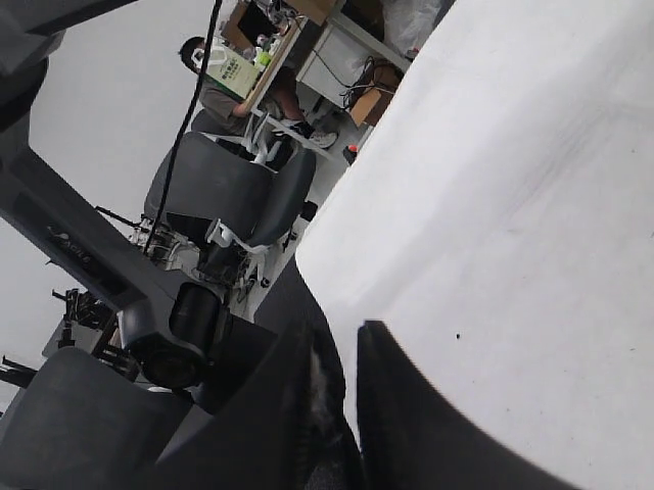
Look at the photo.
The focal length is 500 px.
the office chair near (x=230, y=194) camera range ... 2.76 metres
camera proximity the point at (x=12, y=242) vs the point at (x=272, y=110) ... the point at (x=272, y=110)
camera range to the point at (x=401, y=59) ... 2.43 metres
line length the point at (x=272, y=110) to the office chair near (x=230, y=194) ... 0.70 metres
